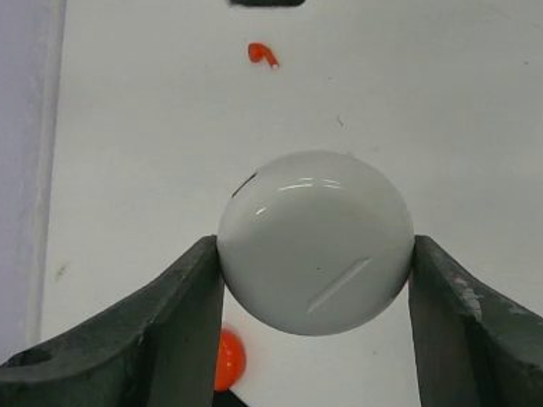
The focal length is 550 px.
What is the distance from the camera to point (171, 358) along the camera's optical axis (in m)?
0.097

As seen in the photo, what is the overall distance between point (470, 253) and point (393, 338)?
0.080 meters

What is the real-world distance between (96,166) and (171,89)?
13.5 cm

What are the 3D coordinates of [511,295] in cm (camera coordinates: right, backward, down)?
(14.4, -31.9, 5.5)

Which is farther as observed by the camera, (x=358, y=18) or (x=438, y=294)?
(x=358, y=18)

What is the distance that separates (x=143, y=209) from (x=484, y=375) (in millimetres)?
491

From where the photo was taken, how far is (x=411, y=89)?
14.35 inches

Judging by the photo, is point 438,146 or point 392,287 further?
point 438,146

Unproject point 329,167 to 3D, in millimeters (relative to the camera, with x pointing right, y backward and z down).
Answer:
(13, -124, -8)

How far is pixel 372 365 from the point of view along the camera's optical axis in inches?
14.84

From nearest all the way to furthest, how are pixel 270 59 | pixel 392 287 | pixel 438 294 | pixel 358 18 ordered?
pixel 438 294, pixel 392 287, pixel 358 18, pixel 270 59

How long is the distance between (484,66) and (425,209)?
100 mm

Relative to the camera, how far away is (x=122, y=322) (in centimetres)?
9.2

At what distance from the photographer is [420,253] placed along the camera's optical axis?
0.424 ft

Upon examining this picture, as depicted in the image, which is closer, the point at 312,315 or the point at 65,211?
the point at 312,315

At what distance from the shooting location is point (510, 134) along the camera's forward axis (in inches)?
12.65

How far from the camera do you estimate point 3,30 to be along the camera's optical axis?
61.4 centimetres

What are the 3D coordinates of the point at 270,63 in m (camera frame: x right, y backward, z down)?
(-0.001, -0.444, -0.114)

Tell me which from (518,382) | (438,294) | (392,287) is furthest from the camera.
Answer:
(392,287)

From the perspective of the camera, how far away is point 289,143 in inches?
16.98

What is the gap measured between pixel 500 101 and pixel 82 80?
46.6 centimetres

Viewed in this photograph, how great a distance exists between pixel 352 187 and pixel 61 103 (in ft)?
1.959

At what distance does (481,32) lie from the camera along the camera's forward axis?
33.4 centimetres
